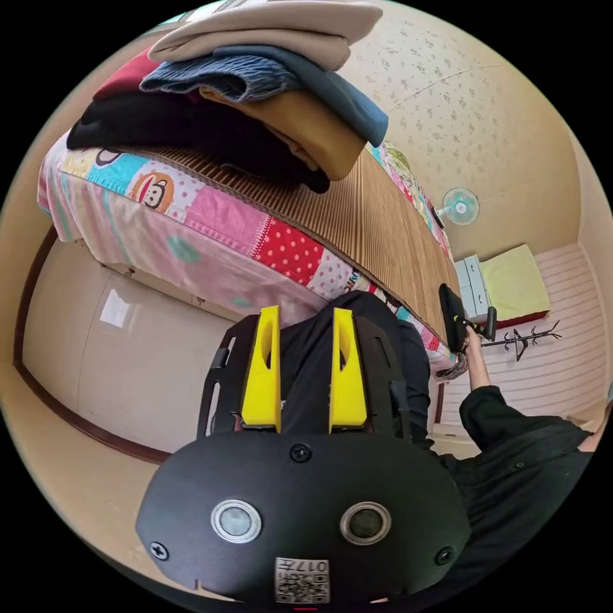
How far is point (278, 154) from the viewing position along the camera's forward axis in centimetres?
23.4

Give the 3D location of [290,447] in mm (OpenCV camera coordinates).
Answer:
(-6, 43, 48)

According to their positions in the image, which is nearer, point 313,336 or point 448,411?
point 313,336

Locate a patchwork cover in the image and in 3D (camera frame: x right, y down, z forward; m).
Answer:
(211, 223), at (-0.170, -0.154, 0.263)

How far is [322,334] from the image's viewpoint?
36.4cm

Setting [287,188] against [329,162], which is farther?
[287,188]

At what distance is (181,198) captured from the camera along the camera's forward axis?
224 millimetres

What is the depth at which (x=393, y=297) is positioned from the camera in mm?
516

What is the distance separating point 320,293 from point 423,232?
107.3 centimetres

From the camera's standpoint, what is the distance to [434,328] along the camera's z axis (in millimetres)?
732

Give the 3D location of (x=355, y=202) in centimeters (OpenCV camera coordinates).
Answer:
(15.3, -35.7, 51.2)

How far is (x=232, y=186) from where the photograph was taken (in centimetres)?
28.0

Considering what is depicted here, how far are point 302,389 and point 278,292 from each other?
218 millimetres

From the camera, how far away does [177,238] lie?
0.27 metres

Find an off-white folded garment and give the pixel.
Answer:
[268,25]

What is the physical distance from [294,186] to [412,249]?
65.2 cm

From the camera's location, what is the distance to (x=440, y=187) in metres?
1.47

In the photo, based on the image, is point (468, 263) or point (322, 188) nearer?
point (322, 188)

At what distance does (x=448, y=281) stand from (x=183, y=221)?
1595mm
